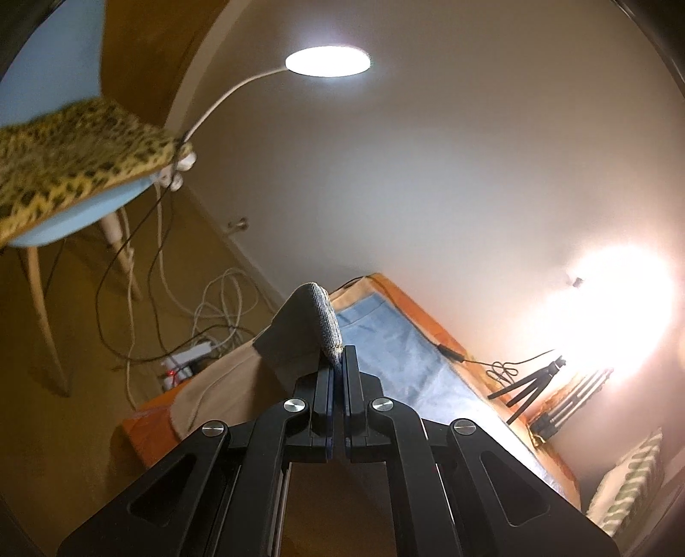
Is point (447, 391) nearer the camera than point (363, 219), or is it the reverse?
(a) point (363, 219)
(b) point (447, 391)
(b)
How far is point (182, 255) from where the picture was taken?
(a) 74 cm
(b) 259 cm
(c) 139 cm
(a)
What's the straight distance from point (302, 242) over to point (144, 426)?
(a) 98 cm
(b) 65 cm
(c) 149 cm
(b)
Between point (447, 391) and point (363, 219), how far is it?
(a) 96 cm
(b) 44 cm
(b)
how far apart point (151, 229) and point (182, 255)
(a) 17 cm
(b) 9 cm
(a)
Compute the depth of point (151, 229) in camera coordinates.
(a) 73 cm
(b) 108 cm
(a)
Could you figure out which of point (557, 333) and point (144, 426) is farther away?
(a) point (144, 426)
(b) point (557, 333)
(b)
